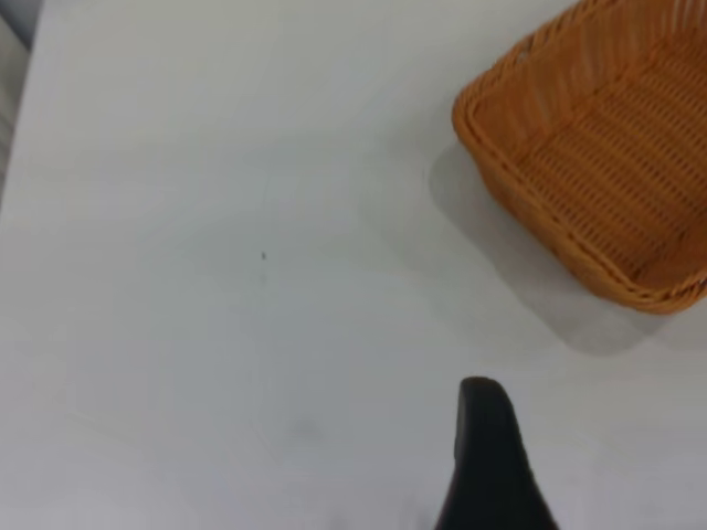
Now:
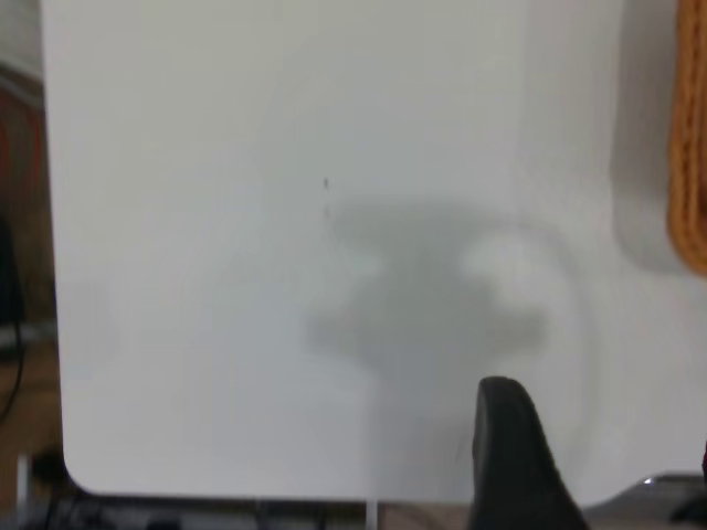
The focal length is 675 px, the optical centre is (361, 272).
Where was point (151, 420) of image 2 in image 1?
[49, 511]
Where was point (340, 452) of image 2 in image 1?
out of view
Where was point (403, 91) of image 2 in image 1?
[340, 175]
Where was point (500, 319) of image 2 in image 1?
[442, 377]
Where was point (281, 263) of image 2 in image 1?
[216, 329]
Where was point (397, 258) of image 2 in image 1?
[335, 321]
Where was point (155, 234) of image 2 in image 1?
[85, 305]
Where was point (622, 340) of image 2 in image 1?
[564, 394]
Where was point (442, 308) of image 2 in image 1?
[382, 369]
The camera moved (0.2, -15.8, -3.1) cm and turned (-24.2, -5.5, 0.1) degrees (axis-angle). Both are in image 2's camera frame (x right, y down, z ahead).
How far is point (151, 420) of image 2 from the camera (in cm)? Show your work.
In image 1: (49, 511)
Lens distortion: small
Without the rotation = (49, 511) rotated by (24.2, 5.5, -0.1) degrees = (139, 214)
Shift in y = 214 - 420 = -206 px
Pixels from centre = 214 - 272 = -58 px
Depth = (focal length * move down - pixels from centre * move ahead) / shift = (675 * (-15.8) - (-58) * (-3.1)) / (-206) = (-10665 - 179.8) / (-206) = -10844.8 / (-206) = 52.6 cm
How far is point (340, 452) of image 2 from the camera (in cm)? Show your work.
In image 1: out of view, so can't triangulate
Depth: about 50.5 cm
